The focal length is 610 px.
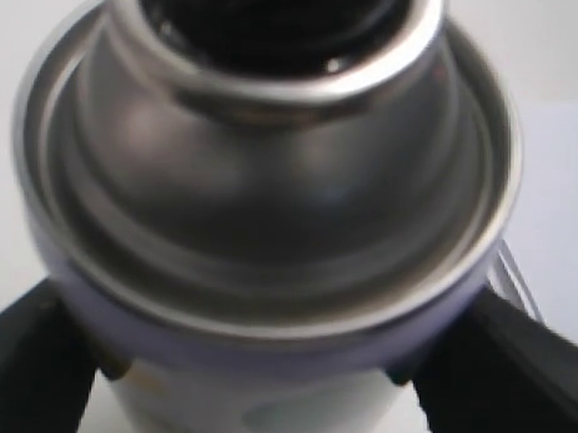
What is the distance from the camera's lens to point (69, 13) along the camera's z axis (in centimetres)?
30.6

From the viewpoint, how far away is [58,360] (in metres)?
0.100

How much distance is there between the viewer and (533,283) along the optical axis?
239 mm

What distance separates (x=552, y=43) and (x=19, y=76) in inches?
10.56

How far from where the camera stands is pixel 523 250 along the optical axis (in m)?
0.246

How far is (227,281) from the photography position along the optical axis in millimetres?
84

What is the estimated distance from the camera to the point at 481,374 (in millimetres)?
96

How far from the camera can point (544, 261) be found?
0.245 meters

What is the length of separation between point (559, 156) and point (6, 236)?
232mm

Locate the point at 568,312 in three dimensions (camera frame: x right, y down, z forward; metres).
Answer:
(0.100, 0.034, 0.234)

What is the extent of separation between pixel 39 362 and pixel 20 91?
199 millimetres

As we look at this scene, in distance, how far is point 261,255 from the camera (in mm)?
83

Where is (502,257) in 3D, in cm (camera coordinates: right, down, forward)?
(8.1, 1.5, 24.3)

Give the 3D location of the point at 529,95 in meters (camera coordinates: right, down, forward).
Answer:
(0.115, -0.058, 0.301)

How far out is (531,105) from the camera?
11.65 inches
